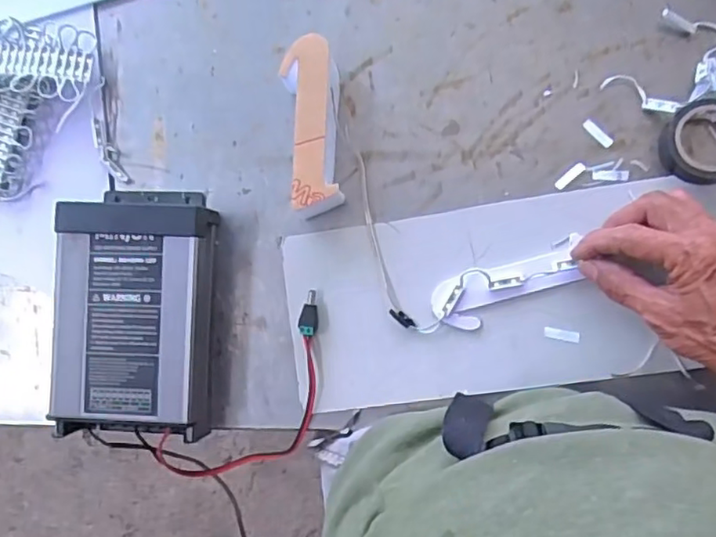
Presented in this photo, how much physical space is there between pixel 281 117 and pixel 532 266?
0.226 metres

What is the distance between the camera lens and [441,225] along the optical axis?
18.52 inches

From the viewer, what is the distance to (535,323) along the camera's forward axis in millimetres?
454

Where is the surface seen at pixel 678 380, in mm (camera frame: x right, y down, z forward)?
(229, 80, 441)

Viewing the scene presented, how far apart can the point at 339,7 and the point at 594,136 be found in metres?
0.223

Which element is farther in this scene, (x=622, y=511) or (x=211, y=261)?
(x=211, y=261)

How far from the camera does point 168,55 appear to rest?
510 millimetres

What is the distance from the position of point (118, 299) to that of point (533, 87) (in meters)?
0.350

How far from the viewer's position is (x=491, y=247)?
464 millimetres

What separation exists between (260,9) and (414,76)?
0.138 m

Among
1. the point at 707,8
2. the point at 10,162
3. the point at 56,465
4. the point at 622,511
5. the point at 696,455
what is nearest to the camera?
the point at 622,511

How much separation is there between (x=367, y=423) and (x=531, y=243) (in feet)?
0.604

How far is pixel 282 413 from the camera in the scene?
0.482m

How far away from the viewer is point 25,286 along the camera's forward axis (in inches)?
20.38

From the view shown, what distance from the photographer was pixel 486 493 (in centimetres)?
28.0

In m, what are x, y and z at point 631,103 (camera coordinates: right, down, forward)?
(0.203, -0.122, 0.456)

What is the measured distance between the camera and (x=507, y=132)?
0.469m

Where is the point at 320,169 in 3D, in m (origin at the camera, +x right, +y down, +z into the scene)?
(-0.027, -0.072, 0.446)

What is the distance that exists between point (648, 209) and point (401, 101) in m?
0.197

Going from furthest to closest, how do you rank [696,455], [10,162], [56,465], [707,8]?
1. [56,465]
2. [10,162]
3. [707,8]
4. [696,455]

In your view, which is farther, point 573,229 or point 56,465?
point 56,465

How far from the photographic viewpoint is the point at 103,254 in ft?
1.507

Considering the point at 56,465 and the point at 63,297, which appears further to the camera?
the point at 56,465
